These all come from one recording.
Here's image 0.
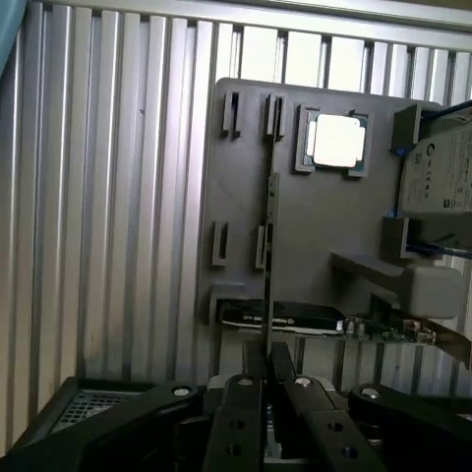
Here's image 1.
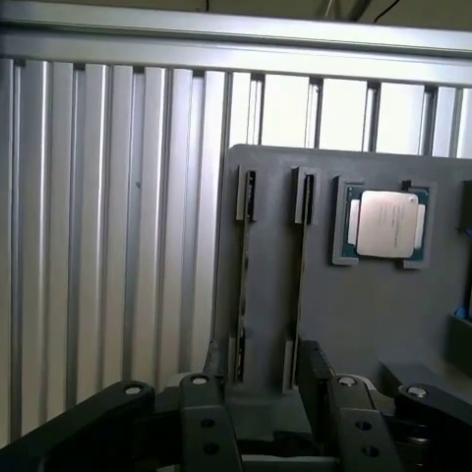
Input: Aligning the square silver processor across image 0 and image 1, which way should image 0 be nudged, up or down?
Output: Down.
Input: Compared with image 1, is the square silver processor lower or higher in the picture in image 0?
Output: Higher.
